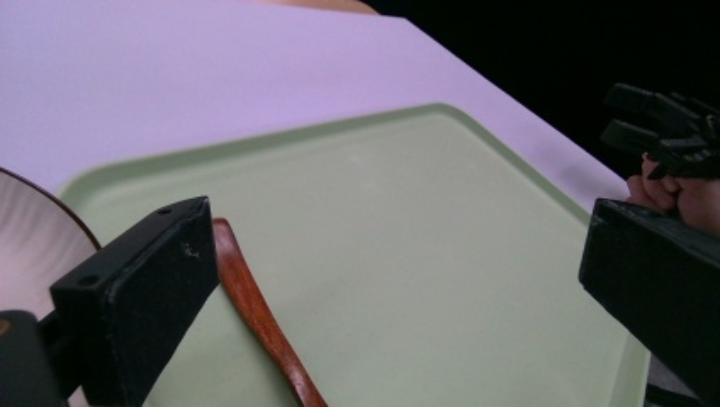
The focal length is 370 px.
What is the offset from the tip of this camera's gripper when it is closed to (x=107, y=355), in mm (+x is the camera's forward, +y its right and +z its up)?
(-56, -48, -21)

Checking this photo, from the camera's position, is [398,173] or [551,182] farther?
[551,182]

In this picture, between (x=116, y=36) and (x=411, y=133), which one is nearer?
(x=116, y=36)

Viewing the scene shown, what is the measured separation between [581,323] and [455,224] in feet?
0.359

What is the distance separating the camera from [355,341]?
0.597 feet

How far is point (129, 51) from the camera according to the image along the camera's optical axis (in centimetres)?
27.2

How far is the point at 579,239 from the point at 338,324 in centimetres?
26.1

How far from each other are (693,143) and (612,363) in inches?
9.53

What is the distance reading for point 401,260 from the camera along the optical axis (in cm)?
23.2

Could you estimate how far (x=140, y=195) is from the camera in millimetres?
187

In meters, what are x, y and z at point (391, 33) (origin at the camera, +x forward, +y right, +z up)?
(0.538, 0.046, 0.250)

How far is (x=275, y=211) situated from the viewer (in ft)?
0.715

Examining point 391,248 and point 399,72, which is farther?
point 399,72

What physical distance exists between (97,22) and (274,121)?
0.155 meters

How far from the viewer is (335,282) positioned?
201 mm

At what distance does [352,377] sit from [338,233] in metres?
0.085

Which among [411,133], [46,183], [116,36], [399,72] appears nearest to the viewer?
[46,183]

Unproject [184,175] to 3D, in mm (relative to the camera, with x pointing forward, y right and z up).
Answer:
(207, -99, 16)

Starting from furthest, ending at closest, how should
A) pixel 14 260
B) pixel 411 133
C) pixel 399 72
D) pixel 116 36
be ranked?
pixel 399 72
pixel 411 133
pixel 116 36
pixel 14 260

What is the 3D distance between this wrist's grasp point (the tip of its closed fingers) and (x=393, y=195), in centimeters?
16.3

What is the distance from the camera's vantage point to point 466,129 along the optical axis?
1.325ft

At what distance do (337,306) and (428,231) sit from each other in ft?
0.322

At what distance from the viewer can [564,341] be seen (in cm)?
23.8

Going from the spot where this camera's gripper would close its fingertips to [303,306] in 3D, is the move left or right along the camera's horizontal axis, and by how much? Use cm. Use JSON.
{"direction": "left", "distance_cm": 3.8}

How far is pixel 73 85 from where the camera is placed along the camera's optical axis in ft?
0.749

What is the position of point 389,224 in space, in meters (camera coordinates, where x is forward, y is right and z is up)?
(0.250, 0.020, -0.014)

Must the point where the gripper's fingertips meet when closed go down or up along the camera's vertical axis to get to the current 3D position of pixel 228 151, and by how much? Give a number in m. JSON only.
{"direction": "up", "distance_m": 0.034}
